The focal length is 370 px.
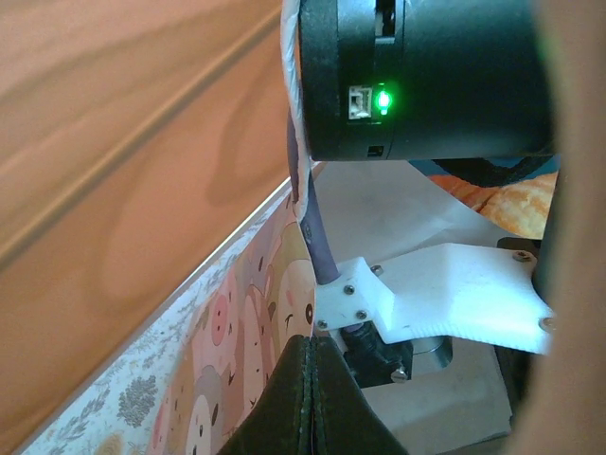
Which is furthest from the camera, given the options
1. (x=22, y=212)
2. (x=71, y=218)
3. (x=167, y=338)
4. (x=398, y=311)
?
(x=167, y=338)

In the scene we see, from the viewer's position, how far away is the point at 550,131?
7.7 cm

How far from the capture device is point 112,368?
0.489m

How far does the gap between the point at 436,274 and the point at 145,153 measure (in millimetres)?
436

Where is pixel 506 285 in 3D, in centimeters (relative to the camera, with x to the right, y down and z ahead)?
(6.8, 2.0, 12.3)

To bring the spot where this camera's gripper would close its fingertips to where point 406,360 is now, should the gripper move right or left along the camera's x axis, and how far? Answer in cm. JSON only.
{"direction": "right", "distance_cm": 3.3}

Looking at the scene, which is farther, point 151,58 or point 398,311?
point 151,58

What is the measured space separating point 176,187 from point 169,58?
164 millimetres

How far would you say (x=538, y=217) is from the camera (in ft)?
0.992

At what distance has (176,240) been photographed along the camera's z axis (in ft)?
1.761

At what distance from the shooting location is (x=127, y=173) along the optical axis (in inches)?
18.39

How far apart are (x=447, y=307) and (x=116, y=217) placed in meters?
0.463

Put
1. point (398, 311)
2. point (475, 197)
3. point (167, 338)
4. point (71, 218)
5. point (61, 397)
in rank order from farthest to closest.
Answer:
point (61, 397)
point (167, 338)
point (71, 218)
point (475, 197)
point (398, 311)

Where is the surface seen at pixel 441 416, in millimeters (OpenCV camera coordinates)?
(107, 148, 285)

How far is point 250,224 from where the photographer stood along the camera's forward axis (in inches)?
22.27

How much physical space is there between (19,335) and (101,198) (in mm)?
199

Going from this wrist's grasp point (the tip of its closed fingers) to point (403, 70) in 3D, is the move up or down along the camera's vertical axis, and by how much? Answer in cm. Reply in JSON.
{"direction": "up", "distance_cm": 6.4}

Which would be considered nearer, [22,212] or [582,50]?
[582,50]

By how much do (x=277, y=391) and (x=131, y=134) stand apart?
0.464 m

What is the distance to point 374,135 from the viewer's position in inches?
3.34

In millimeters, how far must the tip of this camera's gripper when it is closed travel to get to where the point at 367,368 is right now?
41

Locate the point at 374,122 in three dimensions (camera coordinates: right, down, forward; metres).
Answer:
(0.016, -0.023, 0.082)

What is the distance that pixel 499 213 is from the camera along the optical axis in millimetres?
328

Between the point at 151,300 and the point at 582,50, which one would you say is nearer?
the point at 582,50

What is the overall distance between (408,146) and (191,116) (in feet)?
1.501

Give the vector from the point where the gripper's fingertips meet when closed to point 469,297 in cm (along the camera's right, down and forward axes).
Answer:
(5.2, -1.0, 2.4)

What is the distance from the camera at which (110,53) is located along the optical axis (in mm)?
411
